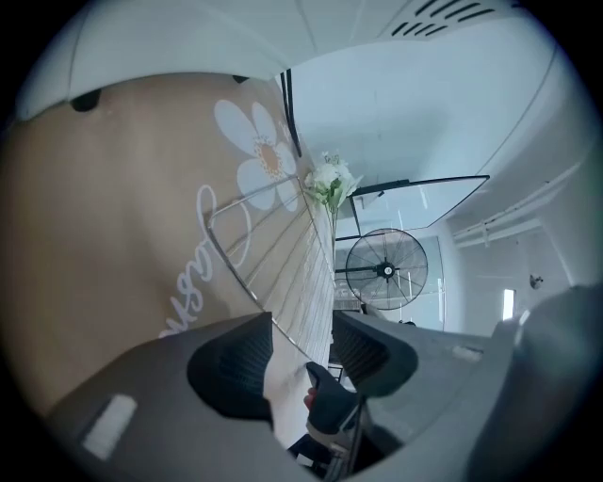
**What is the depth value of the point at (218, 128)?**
10 centimetres.

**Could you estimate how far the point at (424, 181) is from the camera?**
58 centimetres.

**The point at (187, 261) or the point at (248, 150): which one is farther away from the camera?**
The point at (248, 150).

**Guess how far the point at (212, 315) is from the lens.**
8 centimetres.

